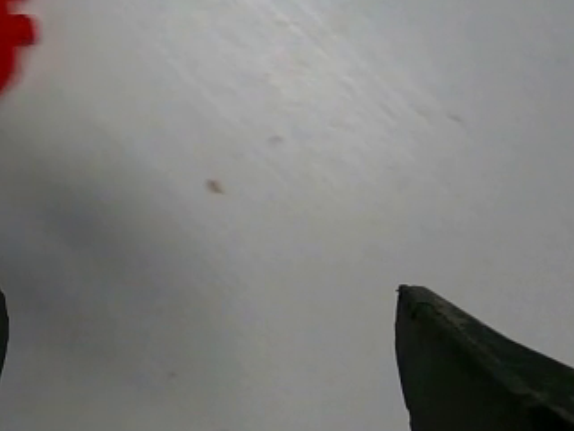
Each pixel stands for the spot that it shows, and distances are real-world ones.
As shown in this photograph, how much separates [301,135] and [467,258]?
0.09 m

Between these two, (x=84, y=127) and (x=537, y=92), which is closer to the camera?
(x=84, y=127)

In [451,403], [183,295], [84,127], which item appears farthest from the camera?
[183,295]

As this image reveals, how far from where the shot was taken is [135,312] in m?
0.28

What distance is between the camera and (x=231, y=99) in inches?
10.77

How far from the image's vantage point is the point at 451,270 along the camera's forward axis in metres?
0.31

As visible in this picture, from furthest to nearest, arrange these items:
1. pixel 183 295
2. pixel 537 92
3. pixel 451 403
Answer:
pixel 537 92, pixel 183 295, pixel 451 403

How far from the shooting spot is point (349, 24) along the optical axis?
280mm

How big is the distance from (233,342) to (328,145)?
0.09m

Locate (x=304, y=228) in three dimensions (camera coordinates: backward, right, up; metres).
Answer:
(-0.291, 0.007, -0.005)

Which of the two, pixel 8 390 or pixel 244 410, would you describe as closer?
pixel 8 390

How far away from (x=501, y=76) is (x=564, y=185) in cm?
5.7

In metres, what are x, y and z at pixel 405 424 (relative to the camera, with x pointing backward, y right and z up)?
(-0.319, 0.052, -0.094)

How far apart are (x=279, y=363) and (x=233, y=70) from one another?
0.404 ft

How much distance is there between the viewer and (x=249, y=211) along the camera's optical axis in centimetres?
28.3

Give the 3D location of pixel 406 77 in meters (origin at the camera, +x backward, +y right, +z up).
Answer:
(-0.290, 0.048, 0.056)

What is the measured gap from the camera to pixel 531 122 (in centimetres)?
30.7

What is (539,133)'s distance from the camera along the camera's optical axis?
1.014 feet

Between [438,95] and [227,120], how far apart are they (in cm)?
8.8

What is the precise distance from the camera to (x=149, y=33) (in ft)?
0.86

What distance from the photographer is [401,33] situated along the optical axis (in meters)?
0.29

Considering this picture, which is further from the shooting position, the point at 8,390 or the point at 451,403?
the point at 8,390

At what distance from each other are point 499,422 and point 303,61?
8.03 inches
